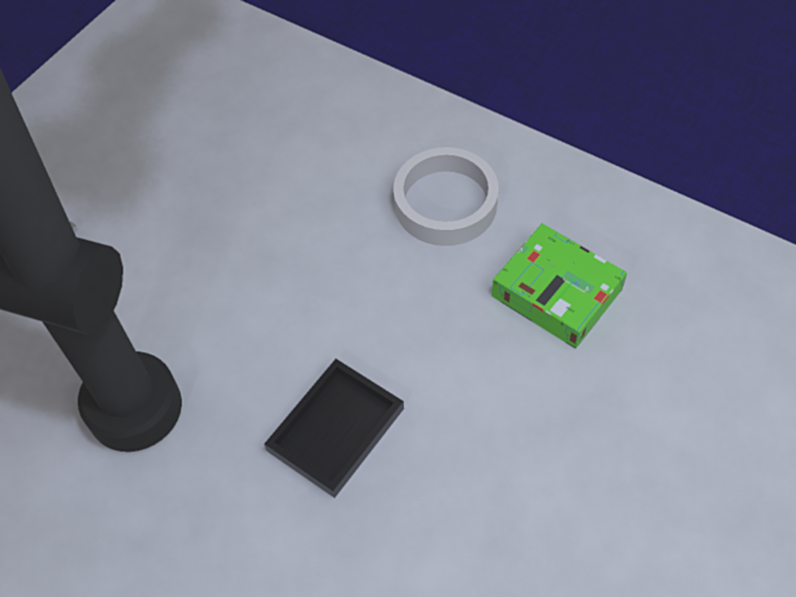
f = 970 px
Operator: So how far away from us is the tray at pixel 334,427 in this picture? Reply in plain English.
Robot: Close to 774 mm.
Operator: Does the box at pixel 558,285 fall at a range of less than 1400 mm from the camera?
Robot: Yes
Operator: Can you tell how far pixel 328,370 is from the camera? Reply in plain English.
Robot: Estimated at 788 mm.
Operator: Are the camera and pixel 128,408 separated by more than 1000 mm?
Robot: No
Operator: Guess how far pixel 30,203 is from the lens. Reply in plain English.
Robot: That's 543 mm.
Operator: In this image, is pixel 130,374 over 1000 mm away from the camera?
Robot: No
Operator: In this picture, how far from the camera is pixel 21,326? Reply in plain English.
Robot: That's 838 mm.
